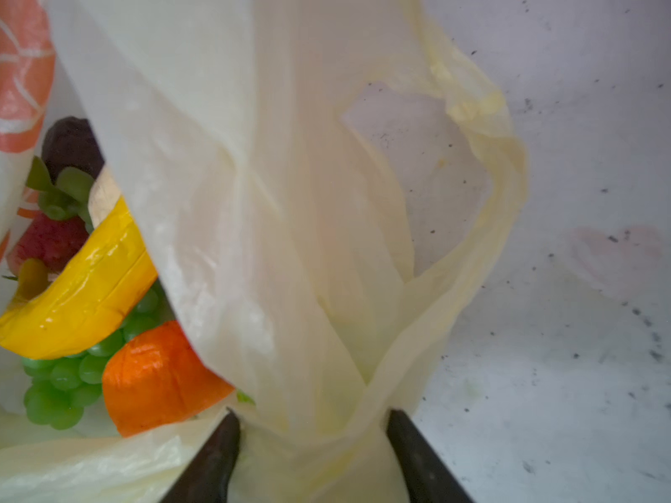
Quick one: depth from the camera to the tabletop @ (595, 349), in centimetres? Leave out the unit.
13.7
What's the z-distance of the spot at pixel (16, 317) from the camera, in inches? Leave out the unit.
4.9
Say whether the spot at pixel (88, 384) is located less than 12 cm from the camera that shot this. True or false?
False.
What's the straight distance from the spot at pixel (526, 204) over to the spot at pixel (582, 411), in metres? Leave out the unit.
0.094
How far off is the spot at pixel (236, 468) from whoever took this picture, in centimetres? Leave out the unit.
7.5
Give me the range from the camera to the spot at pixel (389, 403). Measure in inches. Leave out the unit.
6.1
